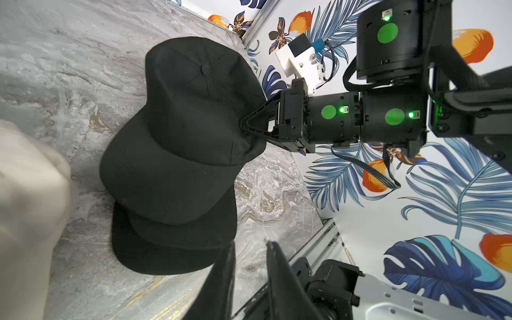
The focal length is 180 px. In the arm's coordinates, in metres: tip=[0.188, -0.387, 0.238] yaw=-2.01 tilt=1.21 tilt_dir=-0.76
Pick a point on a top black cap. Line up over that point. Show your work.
Top black cap: pixel (179, 125)
Going straight down, the gripper lands at: (143, 274)
Gap right in the image ≈ -0.034 m, after correcting for the viewing angle (in raw pixels, the point is right of the landing spot)
Gap up in the image ≈ 0.136 m
Image right, in the arm's axes = (cos(yaw), sin(yaw)) = (cos(-2.01), sin(-2.01)) = (-0.425, -0.905)
Image up, in the arm's axes = (-sin(yaw), cos(yaw)) = (0.905, -0.425)
Move = gap right · image right + gap up · image up = -0.034 · (-0.425, -0.905) + 0.136 · (0.905, -0.425) = (0.138, -0.027) m
Target = tip + move = (0.188, -0.387) + (0.138, -0.027) = (0.326, -0.414) m
Distance to move = √(0.138² + (-0.027)²) = 0.141 m
Already lined up (within 0.02 m)? 0.141 ≥ 0.02, so no
